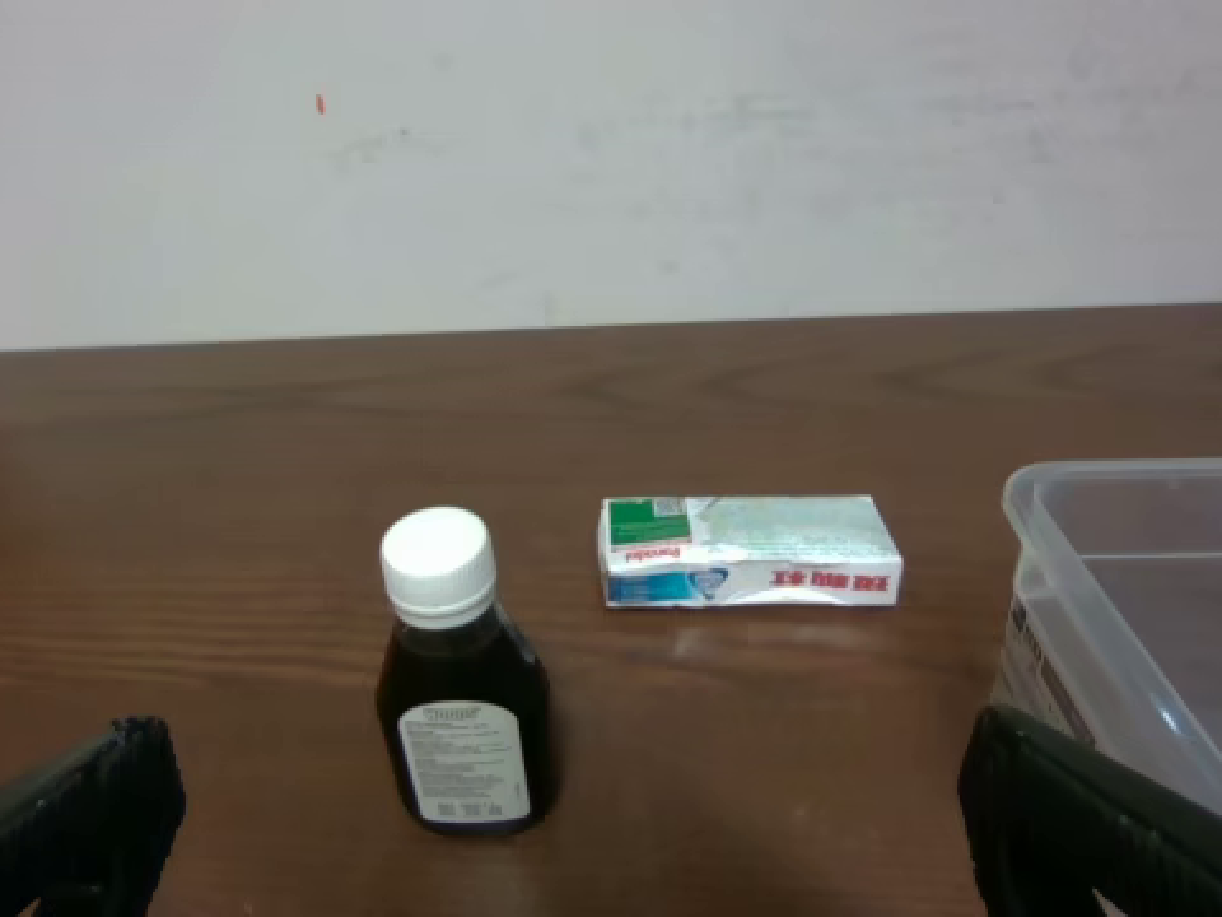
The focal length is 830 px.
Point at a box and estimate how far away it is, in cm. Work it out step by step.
Pixel: (693, 551)
Edges: (599, 552), (897, 552)
Size in the image = 897 - 599 = 298 px
Real size: about 11.9 cm
Depth = focal length * real size / size in the image = 830 * 11.9 / 298 = 33.1 cm
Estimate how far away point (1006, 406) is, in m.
0.471
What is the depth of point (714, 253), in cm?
56.8
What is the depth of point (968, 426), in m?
0.456
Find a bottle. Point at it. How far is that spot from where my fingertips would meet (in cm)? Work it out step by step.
Where the fingertips would meet: at (543, 752), depth: about 9.5 cm
Bottle: at (462, 691), depth: about 23.2 cm
Ahead = object depth - fingertip depth = 23.2 - 9.5 = 13.7 cm
Right of the fingertips: about -2.4 cm
Down from the fingertips: about 3.1 cm
Straight-line distance = sqrt(ahead^2 + right^2 + down^2) = sqrt(13.7^2 + (-2.4)^2 + 3.1^2) = 14.2 cm
